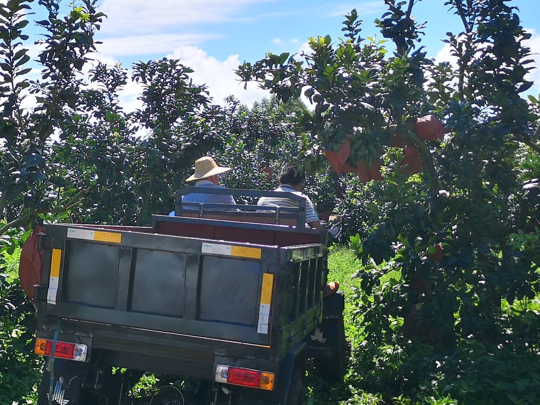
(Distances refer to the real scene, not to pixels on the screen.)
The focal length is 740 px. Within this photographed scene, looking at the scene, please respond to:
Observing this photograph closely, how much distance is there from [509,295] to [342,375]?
178cm

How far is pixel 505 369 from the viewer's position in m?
6.86

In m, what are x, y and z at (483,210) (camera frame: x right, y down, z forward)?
(2.12, 0.09, 7.89)

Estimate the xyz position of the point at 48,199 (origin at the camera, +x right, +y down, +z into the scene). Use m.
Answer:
(-2.18, -0.03, 7.11)

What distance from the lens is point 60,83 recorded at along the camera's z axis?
725 cm

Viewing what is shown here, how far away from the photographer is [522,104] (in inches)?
308

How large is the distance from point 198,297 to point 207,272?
175 millimetres

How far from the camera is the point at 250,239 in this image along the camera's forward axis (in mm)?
6242

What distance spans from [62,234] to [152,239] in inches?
26.9

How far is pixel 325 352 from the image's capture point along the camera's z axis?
24.4ft

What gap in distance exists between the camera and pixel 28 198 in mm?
7076

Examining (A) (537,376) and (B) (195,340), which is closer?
(B) (195,340)

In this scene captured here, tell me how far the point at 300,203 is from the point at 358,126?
95 cm

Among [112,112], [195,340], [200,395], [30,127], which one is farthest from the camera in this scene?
[112,112]

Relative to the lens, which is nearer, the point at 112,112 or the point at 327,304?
the point at 327,304

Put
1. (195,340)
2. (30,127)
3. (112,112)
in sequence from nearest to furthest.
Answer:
(195,340)
(30,127)
(112,112)

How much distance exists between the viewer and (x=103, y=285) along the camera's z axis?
5.03 meters

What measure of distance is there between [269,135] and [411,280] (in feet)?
32.5

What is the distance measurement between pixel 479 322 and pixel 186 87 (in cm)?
550

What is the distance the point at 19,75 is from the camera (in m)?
6.96

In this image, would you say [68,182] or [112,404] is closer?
[112,404]

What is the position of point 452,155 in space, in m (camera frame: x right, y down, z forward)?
(1.82, -0.47, 7.93)

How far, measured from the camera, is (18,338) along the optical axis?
737 cm
